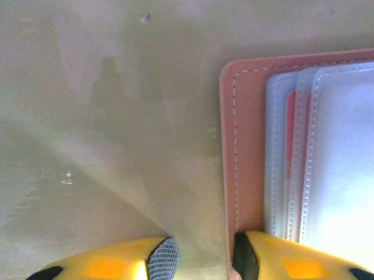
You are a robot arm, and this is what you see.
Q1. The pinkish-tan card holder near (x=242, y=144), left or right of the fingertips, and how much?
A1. Right: 1.1 cm

